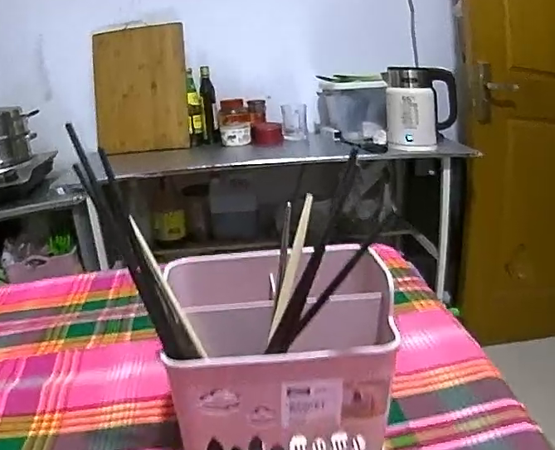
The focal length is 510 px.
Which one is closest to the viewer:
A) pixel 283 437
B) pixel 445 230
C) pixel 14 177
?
pixel 283 437

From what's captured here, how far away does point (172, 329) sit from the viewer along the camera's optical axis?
31.2cm

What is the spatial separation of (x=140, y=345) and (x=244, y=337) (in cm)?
22.0

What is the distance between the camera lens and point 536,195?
1592mm

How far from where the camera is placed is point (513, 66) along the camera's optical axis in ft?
4.774

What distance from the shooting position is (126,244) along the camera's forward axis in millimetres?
298

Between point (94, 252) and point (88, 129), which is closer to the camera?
point (94, 252)

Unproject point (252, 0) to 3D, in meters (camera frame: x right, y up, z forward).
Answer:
(-0.059, 0.797, 1.673)

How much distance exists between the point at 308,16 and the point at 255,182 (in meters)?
0.632

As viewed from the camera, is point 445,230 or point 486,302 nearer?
point 445,230

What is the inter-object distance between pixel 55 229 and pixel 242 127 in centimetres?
67.5

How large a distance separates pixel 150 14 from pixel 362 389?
165.4 cm

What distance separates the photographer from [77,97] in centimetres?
168.7

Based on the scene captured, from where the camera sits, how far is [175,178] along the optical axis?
5.491ft

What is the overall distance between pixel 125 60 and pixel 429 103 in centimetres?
97.9

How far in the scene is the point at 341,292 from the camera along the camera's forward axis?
0.379m

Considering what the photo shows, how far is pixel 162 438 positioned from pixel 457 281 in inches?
58.57

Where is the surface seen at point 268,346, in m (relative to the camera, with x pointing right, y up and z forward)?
(-0.005, -0.077, 0.316)

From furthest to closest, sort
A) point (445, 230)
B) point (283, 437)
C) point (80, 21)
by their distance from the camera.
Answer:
point (80, 21)
point (445, 230)
point (283, 437)

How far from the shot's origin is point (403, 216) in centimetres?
183.5

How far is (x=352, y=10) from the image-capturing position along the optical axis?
67.59 inches

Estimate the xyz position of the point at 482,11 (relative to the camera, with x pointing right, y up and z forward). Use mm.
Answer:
(642, 693, 1405)
